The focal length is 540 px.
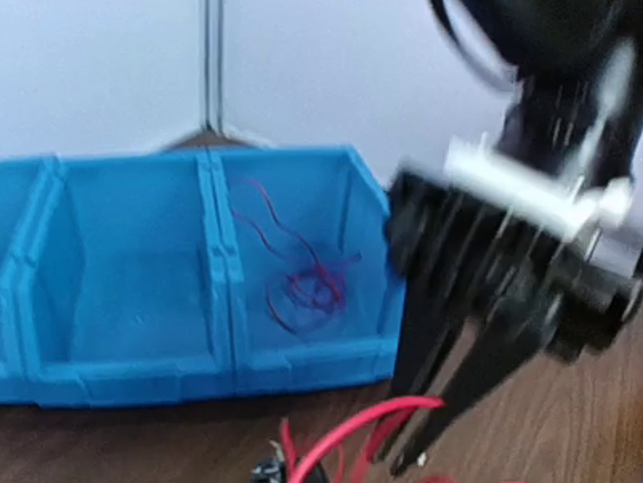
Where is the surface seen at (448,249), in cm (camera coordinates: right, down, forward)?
(2.7, 0.2, 11.3)

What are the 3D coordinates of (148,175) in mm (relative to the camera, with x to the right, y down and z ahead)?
(-172, -64, 515)

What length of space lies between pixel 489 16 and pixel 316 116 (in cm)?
63.6

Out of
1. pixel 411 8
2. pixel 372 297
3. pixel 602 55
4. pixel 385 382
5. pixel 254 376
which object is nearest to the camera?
pixel 602 55

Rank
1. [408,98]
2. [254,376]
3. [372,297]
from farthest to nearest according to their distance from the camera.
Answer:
[408,98]
[372,297]
[254,376]

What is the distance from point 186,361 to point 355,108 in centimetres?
48.8

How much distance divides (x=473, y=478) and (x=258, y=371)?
0.599 ft

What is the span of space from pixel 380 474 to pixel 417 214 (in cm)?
31.1

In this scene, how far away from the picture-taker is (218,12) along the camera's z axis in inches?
30.91

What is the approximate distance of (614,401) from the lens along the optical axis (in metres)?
0.438

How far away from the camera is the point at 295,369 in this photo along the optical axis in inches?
15.60

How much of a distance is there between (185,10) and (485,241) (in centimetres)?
76.5

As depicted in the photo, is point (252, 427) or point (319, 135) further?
point (319, 135)

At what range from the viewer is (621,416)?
42.4 centimetres

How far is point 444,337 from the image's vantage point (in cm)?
18.6

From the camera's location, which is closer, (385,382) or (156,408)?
(156,408)

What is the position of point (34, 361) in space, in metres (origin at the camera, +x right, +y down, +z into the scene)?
(-0.201, 0.089, 0.340)

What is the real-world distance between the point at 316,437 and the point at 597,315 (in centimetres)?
27.5

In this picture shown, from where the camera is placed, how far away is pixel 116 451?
1.192ft

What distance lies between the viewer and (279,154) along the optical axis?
536 mm

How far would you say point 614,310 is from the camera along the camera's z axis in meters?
0.166

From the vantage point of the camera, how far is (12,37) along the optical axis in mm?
517

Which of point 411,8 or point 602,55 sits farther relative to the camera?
point 411,8
